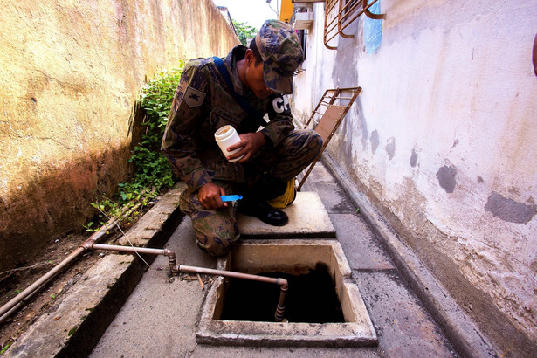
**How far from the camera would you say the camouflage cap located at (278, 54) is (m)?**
1.001 m.

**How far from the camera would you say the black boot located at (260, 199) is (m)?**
1.414 m.

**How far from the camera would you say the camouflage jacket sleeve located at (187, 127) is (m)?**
1.180 m.

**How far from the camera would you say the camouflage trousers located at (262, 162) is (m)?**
1.420 m.

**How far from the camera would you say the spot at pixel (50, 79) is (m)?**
1.085 m.

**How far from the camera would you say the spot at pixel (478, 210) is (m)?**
0.884 m.

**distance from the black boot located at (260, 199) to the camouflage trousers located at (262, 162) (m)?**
0.167 m.

